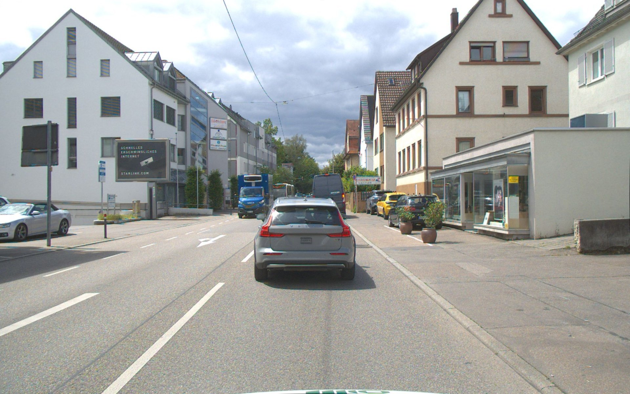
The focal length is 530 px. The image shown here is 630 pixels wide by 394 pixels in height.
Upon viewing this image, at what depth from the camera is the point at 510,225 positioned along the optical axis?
52.1 ft

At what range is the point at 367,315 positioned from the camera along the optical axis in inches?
273

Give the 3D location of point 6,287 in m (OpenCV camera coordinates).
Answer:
(-5.55, 1.57, 9.37)

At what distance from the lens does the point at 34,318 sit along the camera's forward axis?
6636 millimetres

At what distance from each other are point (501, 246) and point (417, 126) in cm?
1948

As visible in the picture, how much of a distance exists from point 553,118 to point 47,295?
29.4 meters

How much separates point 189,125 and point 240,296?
156 feet

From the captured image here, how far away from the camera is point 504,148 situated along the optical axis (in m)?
18.1

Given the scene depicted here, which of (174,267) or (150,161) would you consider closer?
(174,267)

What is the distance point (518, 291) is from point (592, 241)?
5.74 m

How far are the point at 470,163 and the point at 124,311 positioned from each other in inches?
697

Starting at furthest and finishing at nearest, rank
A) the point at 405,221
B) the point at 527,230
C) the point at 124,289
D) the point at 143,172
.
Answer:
the point at 143,172
the point at 405,221
the point at 527,230
the point at 124,289

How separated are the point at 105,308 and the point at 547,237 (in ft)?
41.5

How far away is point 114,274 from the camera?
10636mm

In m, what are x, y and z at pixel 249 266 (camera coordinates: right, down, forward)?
(-1.54, 1.52, 11.60)

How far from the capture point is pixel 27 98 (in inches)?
1758

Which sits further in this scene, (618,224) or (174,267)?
(618,224)

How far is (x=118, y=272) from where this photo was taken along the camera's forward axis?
10.8m

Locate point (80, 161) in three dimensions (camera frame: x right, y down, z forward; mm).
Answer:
(-20047, -2599, 44318)

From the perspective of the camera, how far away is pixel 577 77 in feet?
81.2

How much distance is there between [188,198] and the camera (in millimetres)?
45257

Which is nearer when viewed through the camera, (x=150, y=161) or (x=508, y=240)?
(x=508, y=240)

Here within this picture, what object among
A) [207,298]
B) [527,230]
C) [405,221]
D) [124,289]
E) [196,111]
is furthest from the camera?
[196,111]
